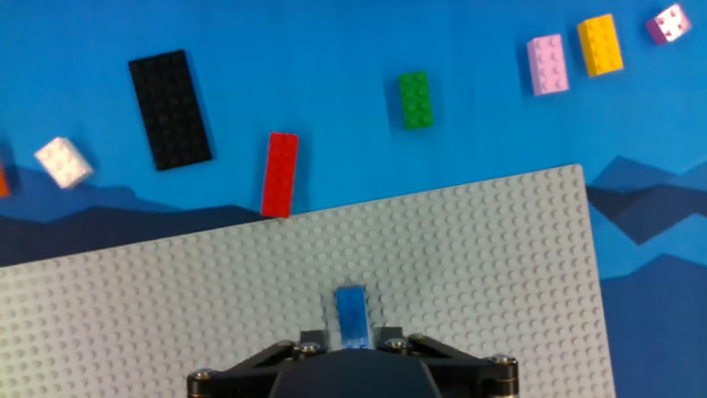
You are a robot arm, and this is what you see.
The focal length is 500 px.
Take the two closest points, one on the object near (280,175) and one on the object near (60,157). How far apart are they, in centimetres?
9.7
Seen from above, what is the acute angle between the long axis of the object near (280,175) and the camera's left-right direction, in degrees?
83
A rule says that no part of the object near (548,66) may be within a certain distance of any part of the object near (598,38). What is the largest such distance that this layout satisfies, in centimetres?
1.4
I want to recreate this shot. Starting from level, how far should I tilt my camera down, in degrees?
86
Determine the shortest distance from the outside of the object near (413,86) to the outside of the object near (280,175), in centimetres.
6.2
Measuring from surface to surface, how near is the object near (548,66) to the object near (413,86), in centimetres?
6.1
